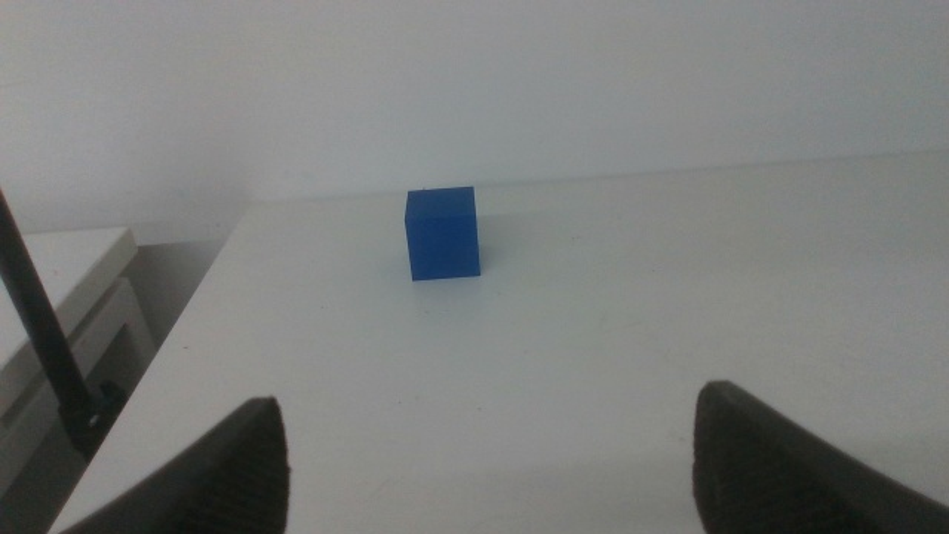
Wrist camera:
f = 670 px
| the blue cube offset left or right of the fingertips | 2.8 centimeters to the left |
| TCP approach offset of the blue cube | 36.3 centimeters |
